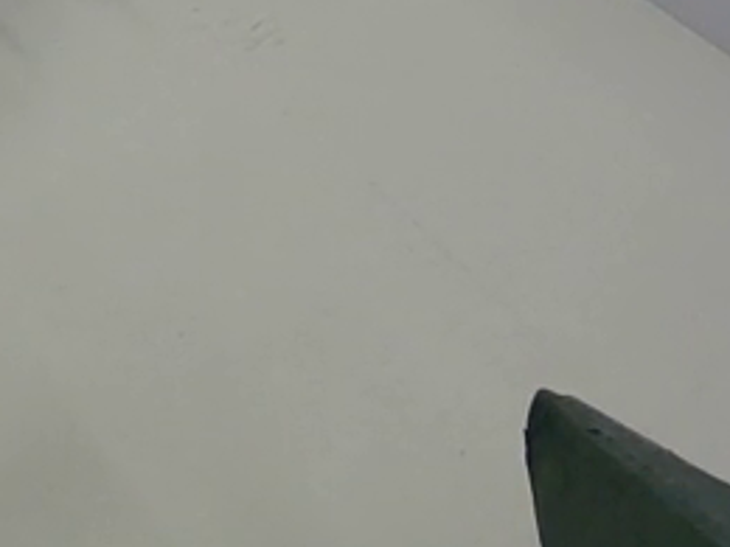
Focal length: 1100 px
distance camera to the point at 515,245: 57.3 cm.
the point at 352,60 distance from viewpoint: 65.2 cm.
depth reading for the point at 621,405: 51.7 cm.
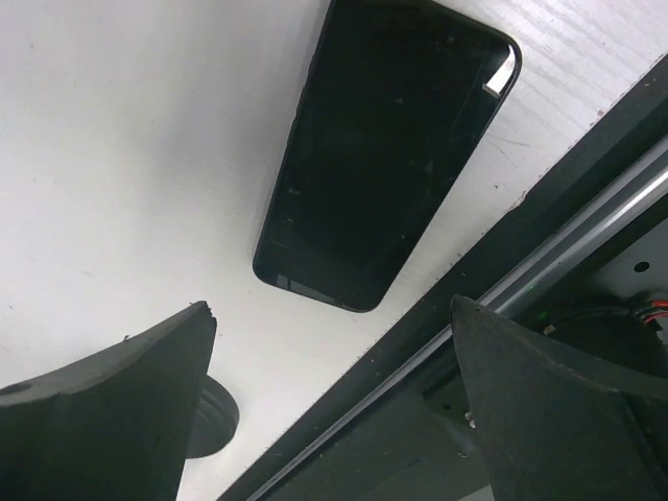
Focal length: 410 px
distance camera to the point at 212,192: 19.2 cm.
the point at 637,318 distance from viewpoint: 19.3 cm.
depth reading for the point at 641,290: 20.4 cm.
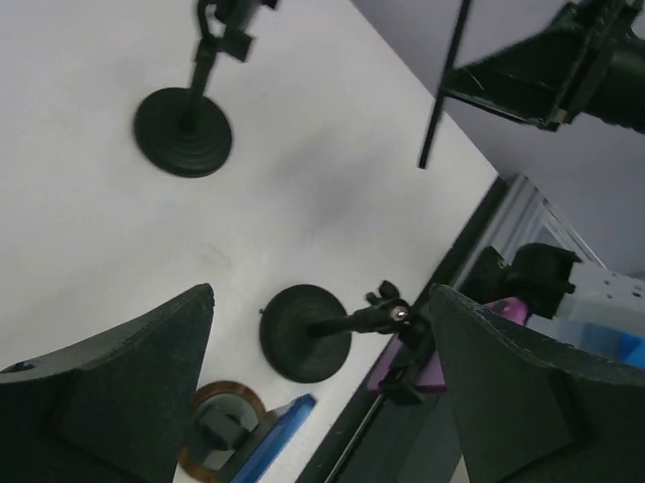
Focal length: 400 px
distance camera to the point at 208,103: 47.2 cm.
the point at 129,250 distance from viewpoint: 40.0 cm.
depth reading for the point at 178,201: 43.7 cm.
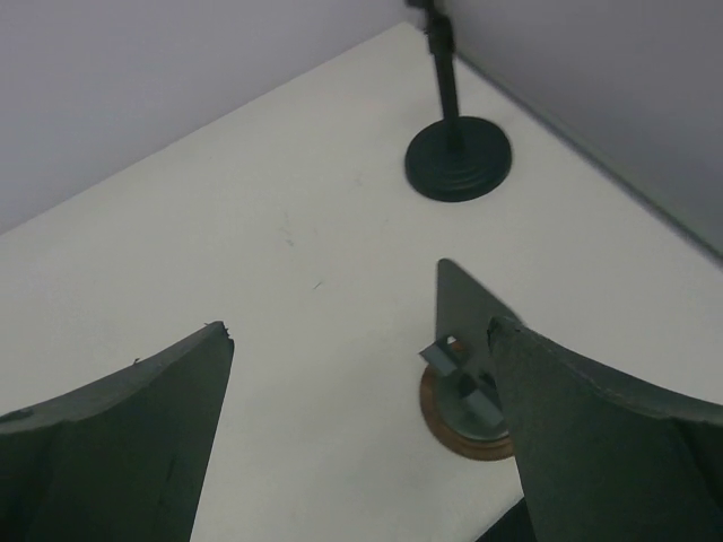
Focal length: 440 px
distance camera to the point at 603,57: 40.7 cm.
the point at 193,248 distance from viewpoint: 50.0 cm.
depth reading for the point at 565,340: 33.7 cm.
